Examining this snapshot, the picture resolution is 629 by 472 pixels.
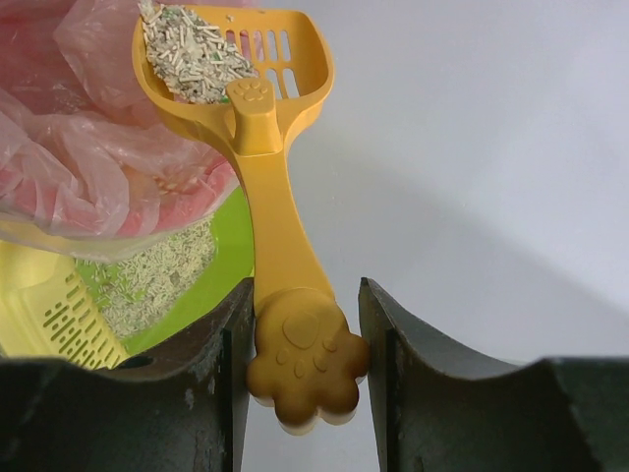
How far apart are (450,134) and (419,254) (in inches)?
8.83

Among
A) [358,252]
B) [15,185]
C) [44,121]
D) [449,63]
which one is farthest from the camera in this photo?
[358,252]

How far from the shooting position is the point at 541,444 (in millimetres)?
40

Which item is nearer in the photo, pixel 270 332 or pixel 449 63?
pixel 270 332

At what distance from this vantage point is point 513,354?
758 millimetres

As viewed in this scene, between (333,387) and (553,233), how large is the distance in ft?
2.032

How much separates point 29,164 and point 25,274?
15.9 cm

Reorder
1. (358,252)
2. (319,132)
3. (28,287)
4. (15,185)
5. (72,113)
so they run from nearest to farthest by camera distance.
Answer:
(15,185)
(72,113)
(28,287)
(319,132)
(358,252)

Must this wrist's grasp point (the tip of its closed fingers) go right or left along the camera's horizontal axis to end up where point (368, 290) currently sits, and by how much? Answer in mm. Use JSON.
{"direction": "right", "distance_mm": 21}

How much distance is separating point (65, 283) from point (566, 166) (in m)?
0.623

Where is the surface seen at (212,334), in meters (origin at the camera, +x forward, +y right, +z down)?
(0.090, -0.023, 0.023)

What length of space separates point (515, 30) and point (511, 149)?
15.6cm

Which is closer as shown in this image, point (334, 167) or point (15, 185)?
point (15, 185)

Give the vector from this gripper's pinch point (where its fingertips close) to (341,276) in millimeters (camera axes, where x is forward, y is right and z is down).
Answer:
(631, 61, 63)

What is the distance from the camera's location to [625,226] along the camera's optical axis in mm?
562

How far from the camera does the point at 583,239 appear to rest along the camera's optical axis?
0.591m

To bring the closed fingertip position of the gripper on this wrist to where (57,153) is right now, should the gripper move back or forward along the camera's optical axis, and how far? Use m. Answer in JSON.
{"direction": "forward", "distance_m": 0.022}

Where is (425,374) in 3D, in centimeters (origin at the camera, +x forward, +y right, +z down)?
(6.7, 2.0, 2.4)

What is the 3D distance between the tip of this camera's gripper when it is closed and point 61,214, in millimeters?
103

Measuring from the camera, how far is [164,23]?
20.7 cm

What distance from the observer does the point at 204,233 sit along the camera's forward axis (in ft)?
1.960

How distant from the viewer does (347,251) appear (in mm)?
739

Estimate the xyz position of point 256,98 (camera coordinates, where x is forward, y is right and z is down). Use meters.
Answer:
(0.150, -0.022, -0.054)

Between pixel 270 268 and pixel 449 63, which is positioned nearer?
pixel 270 268

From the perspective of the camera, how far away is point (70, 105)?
0.249m

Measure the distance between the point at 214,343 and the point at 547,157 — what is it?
23.47 inches

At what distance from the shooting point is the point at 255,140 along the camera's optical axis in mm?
153
